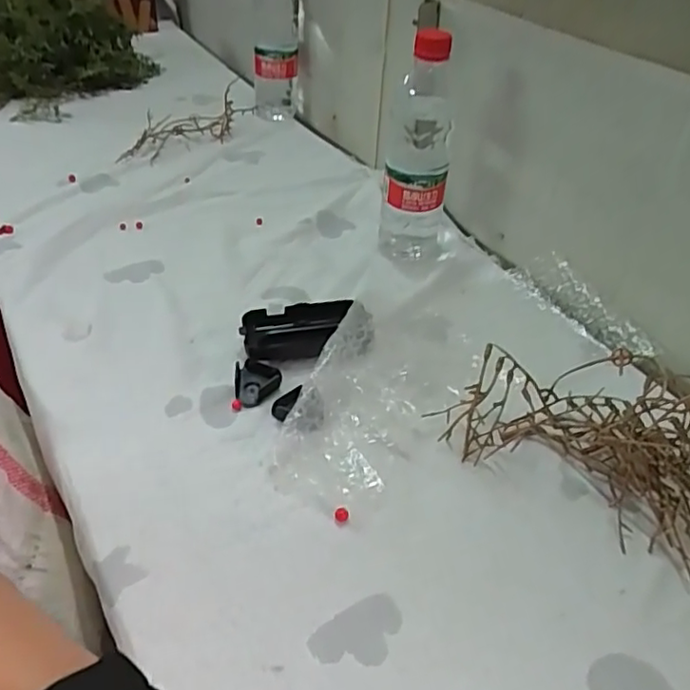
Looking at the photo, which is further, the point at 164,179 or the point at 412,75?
the point at 164,179

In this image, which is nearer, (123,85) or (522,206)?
(522,206)

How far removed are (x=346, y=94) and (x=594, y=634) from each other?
75.4 centimetres

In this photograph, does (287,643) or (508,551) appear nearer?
(287,643)

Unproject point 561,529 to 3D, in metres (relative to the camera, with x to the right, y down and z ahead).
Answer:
(0.147, 0.126, 0.423)

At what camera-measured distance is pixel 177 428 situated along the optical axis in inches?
18.48

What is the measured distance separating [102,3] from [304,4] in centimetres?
34.5

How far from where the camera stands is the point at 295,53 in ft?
2.951

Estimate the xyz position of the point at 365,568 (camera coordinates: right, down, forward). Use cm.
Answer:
(1.3, 14.1, 39.2)

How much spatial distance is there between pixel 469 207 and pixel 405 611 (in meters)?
0.487

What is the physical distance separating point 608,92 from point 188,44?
94.1 cm

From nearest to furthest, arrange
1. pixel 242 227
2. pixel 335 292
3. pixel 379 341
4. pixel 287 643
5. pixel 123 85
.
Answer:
pixel 287 643 < pixel 379 341 < pixel 335 292 < pixel 242 227 < pixel 123 85

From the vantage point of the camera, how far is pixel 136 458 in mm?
446

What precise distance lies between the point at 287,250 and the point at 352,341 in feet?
0.720

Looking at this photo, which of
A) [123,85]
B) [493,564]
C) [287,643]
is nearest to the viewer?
[287,643]

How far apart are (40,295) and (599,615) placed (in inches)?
21.37

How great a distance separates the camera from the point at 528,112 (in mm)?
609

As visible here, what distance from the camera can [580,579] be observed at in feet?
1.297

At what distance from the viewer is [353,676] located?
13.60 inches

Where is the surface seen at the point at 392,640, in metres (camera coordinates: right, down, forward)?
(0.028, 0.171, 0.361)

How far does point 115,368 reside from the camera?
1.721 feet

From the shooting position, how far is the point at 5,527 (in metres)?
0.430

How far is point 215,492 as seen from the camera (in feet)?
1.396
